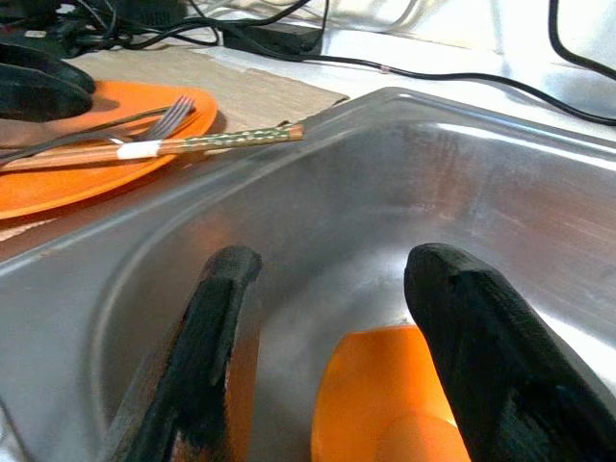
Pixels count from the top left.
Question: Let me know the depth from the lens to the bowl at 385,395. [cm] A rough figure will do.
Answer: 28 cm.

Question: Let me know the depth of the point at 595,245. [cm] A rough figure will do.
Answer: 31 cm.

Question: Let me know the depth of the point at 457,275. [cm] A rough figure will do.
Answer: 8 cm.

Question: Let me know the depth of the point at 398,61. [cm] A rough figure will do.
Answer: 45 cm.

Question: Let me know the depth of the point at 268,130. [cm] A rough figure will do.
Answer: 24 cm.

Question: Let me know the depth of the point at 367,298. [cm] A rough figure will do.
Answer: 39 cm.

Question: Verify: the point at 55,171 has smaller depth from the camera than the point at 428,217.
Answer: Yes.

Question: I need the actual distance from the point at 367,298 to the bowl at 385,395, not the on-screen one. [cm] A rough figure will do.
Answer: 12 cm.

